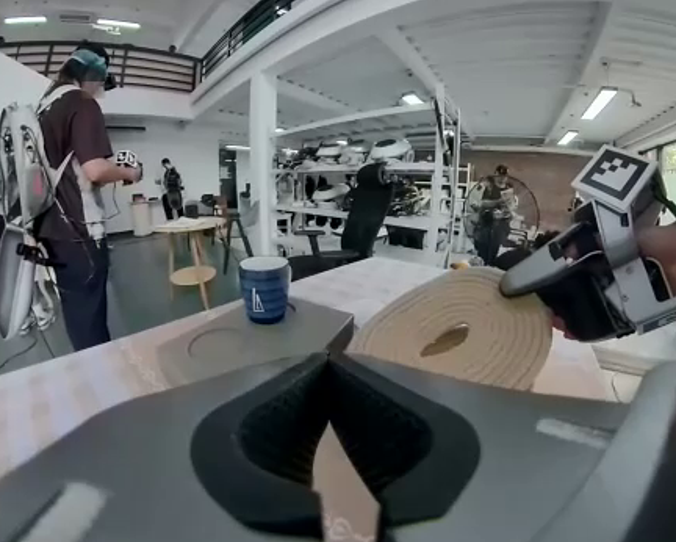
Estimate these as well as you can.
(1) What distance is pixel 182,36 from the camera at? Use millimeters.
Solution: 3512 mm.
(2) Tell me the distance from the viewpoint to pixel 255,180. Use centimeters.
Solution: 258.6 cm.
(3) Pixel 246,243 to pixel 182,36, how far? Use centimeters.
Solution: 640.5 cm.
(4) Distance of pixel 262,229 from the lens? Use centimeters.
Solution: 274.7 cm.
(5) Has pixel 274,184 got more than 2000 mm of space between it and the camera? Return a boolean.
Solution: True
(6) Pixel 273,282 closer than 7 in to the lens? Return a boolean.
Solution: False
